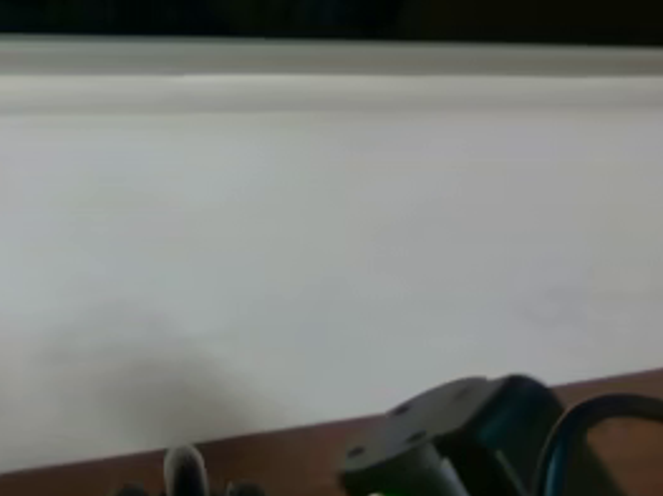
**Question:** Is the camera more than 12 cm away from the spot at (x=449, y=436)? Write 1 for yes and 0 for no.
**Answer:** 1

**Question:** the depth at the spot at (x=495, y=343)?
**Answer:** around 83.4 cm

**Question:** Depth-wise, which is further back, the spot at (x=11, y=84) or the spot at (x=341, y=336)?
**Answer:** the spot at (x=341, y=336)

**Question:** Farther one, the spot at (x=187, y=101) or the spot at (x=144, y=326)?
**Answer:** the spot at (x=144, y=326)

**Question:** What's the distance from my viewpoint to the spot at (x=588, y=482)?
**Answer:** around 24.8 cm

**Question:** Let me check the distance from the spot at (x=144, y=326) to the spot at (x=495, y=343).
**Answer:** around 37.3 cm

